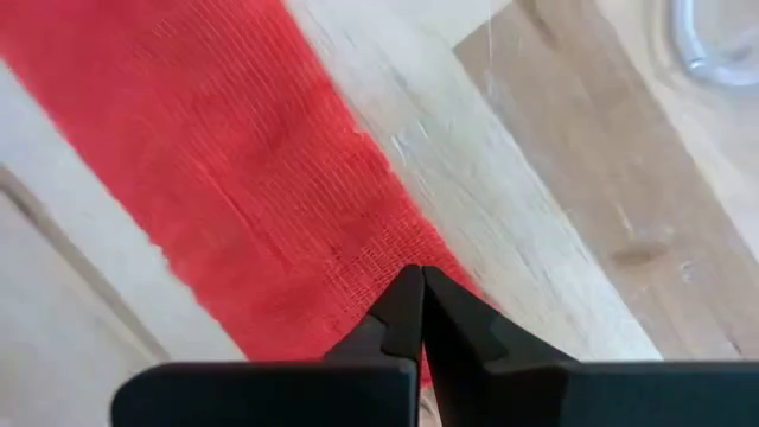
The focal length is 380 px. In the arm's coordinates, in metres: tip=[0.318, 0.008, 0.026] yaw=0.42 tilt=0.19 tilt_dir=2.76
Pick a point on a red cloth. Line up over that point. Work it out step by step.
Red cloth: at (183, 89)
Spot straight below the gripper: (427, 242)
Offset right in the image ≈ -0.091 m
Offset up in the image ≈ 0.055 m
Image right, in the arm's axes = (cos(yaw), sin(yaw)) = (cos(0.42), sin(0.42)) = (0.913, 0.408)
Image up, in the arm's axes = (-sin(yaw), cos(yaw)) = (-0.408, 0.913)
Move = offset right × image right + offset up × image up = -0.091 × (0.913, 0.408) + 0.055 × (-0.408, 0.913) = (-0.106, 0.013) m
Target = tip + move = (0.318, 0.008) + (-0.106, 0.013) = (0.212, 0.021) m
Length of the move = √((-0.106)² + 0.013²) = 0.107 m
Lined up already (within 0.02 m)? 0.107 ≥ 0.02, so no
